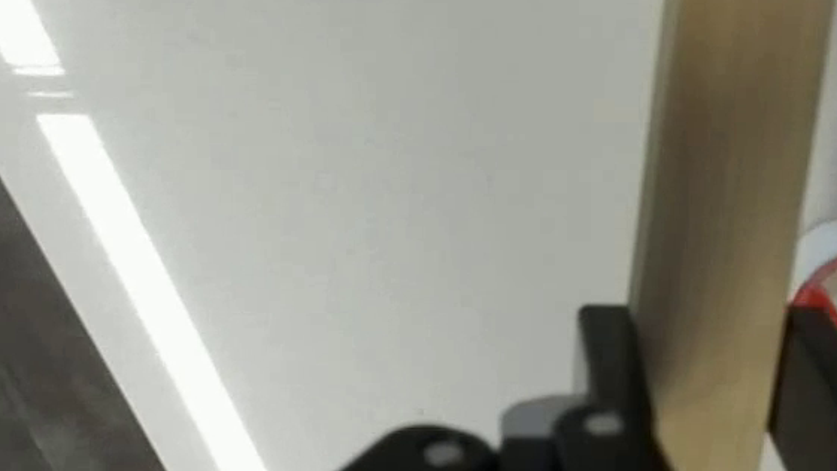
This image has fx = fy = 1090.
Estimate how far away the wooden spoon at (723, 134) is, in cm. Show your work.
Physical size ≈ 2.3 cm
Edges: (651, 125), (810, 146)
Size in pixels = √((810 − 651)² + (146 − 125)²) = 160 px
Depth = focal length × physical size / size in pixels = 1090 × 2.3 / 160 = 15.7 cm
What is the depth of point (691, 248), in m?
0.160
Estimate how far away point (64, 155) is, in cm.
27.5
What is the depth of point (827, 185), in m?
0.277
